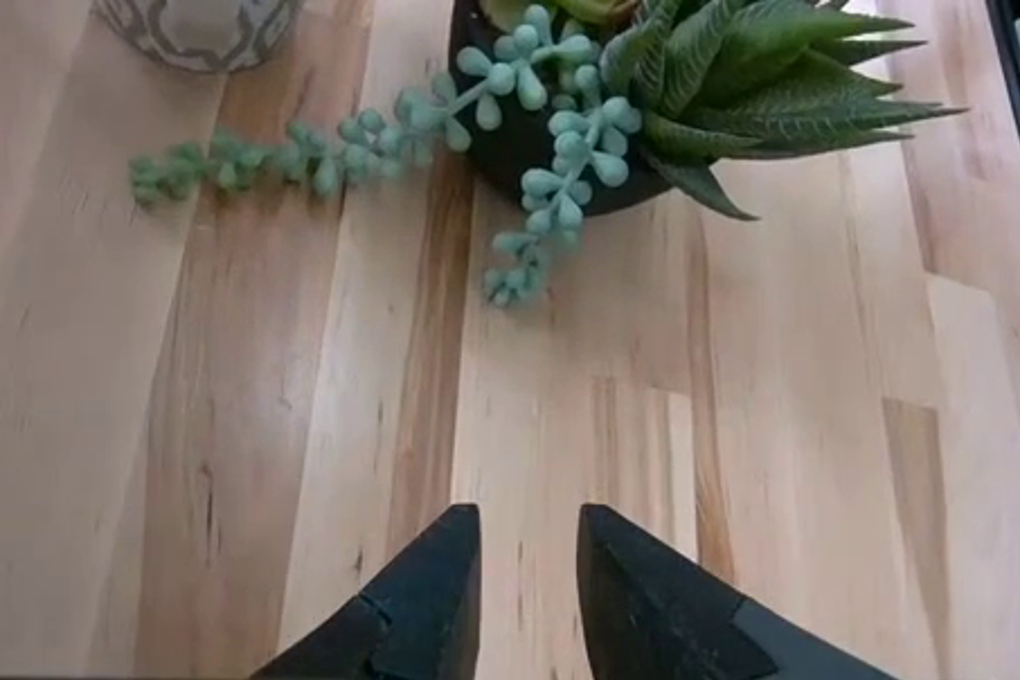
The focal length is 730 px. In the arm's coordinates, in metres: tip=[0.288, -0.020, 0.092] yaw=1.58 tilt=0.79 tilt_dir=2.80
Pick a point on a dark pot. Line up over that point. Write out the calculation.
Dark pot: at (507, 149)
Where the gripper would land: (386, 615)
Error right in the picture ≈ 0.023 m
Error up in the picture ≈ 0.136 m
Picture right, in the arm's axes = (cos(yaw), sin(yaw)) = (cos(1.58), sin(1.58)) = (-0.009, 1.000)
Picture up, in the arm's axes = (-sin(yaw), cos(yaw)) = (-1.000, -0.009)
Move = error right * picture right + error up * picture up = 0.023 * (-0.009, 1.000) + 0.136 * (-1.000, -0.009) = (-0.136, 0.022) m
Target = tip + move = (0.288, -0.020) + (-0.136, 0.022) = (0.152, 0.002) m
Length of the move = sqrt((-0.136)^2 + 0.022^2) = 0.138 m
Lined up before moving (within 0.02 m)? 0.138 >= 0.02, so no
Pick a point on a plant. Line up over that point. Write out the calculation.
Plant: at (748, 91)
Where the gripper would land: (386, 615)
Error right in the picture ≈ 0.069 m
Error up in the picture ≈ 0.123 m
Picture right, in the arm's axes = (cos(yaw), sin(yaw)) = (cos(1.58), sin(1.58)) = (-0.009, 1.000)
Picture up, in the arm's axes = (-sin(yaw), cos(yaw)) = (-1.000, -0.009)
Move = error right * picture right + error up * picture up = 0.069 * (-0.009, 1.000) + 0.123 * (-1.000, -0.009) = (-0.124, 0.068) m
Target = tip + move = (0.288, -0.020) + (-0.124, 0.068) = (0.164, 0.048) m
Length of the move = sqrt((-0.124)^2 + 0.068^2) = 0.141 m
Lined up before moving (within 0.02 m)? 0.141 >= 0.02, so no
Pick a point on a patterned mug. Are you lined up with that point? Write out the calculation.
Patterned mug: at (203, 46)
Where the gripper would land: (386, 615)
Error right in the picture ≈ -0.069 m
Error up in the picture ≈ 0.164 m
Picture right, in the arm's axes = (cos(yaw), sin(yaw)) = (cos(1.58), sin(1.58)) = (-0.009, 1.000)
Picture up, in the arm's axes = (-sin(yaw), cos(yaw)) = (-1.000, -0.009)
Move = error right * picture right + error up * picture up = -0.069 * (-0.009, 1.000) + 0.164 * (-1.000, -0.009) = (-0.163, -0.070) m
Target = tip + move = (0.288, -0.020) + (-0.163, -0.070) = (0.125, -0.090) m
Length of the move = sqrt((-0.163)^2 + (-0.070)^2) = 0.177 m
Lined up (within 0.02 m)? 0.177 >= 0.02, so no
